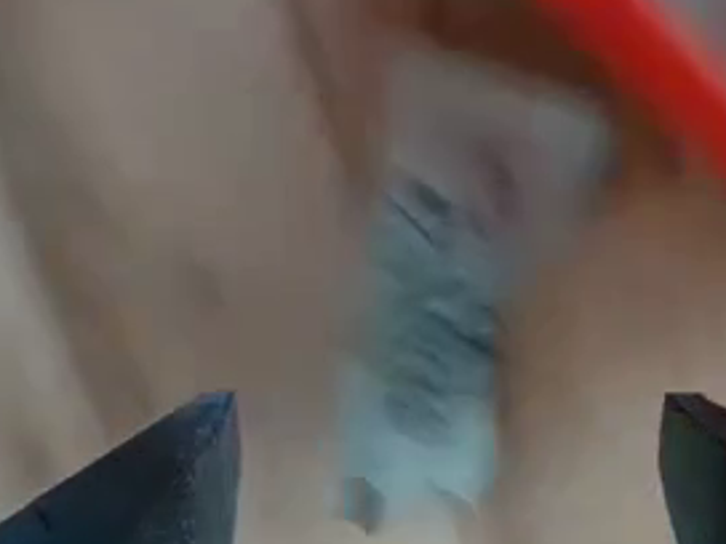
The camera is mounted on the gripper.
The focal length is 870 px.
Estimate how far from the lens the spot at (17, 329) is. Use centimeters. 12.4
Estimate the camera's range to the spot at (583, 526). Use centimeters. 12.7
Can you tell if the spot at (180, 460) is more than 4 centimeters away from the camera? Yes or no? yes
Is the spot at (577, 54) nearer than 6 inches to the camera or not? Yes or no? yes
